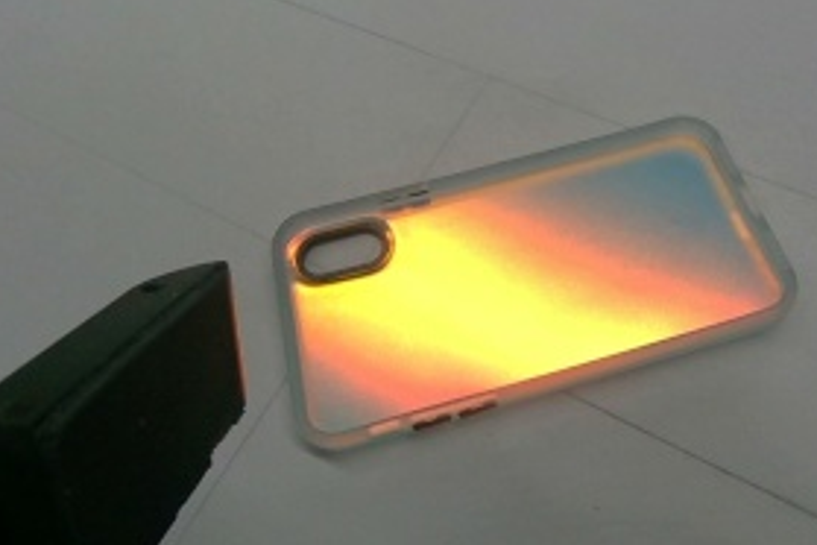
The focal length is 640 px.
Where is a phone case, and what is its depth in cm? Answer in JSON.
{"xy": [578, 259], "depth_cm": 20.1}
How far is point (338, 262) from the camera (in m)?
0.207
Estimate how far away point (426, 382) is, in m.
0.188
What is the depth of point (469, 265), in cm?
20.3
